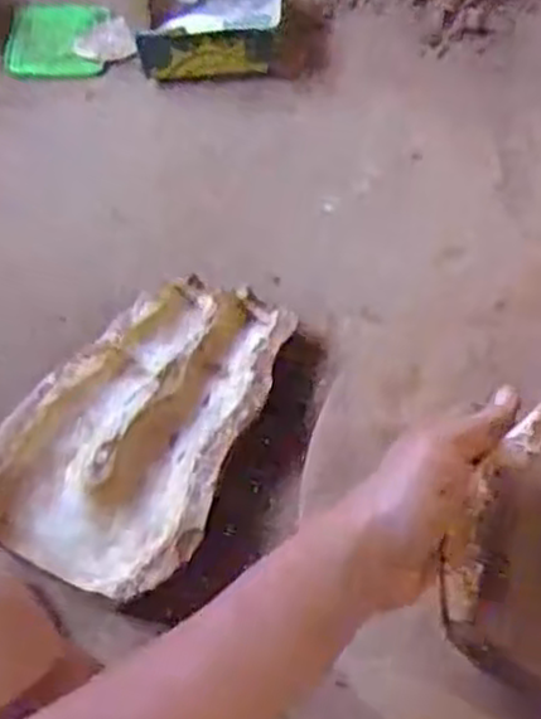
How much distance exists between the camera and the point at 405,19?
116.9 cm

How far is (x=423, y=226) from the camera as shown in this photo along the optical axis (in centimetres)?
105.4

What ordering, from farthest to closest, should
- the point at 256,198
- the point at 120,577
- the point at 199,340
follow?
the point at 256,198, the point at 199,340, the point at 120,577

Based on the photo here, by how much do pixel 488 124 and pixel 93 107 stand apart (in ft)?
1.65

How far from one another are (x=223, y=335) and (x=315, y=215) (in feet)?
0.69

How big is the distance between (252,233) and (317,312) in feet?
0.49

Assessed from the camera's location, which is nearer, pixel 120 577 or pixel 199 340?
pixel 120 577

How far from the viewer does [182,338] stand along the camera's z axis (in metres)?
0.96

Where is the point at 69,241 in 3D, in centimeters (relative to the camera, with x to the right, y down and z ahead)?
(-22.9, -13.7, 108.8)

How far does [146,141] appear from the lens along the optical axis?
1.16 m

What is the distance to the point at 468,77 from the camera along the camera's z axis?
113.4 cm

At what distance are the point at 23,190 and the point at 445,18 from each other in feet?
1.87

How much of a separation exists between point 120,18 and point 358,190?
42.2 cm

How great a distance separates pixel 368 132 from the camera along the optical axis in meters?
1.12

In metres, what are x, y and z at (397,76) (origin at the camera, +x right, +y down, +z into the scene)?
(0.163, -0.359, 1.146)

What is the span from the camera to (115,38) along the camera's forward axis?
1246mm

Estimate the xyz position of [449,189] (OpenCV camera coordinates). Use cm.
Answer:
(21.5, -20.3, 106.9)

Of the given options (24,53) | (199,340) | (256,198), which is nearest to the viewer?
(199,340)

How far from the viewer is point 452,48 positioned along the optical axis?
3.751 feet

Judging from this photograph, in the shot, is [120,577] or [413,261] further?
[413,261]

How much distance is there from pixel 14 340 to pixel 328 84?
0.51m

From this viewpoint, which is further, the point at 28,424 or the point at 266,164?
the point at 266,164

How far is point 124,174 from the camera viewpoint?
1138 millimetres
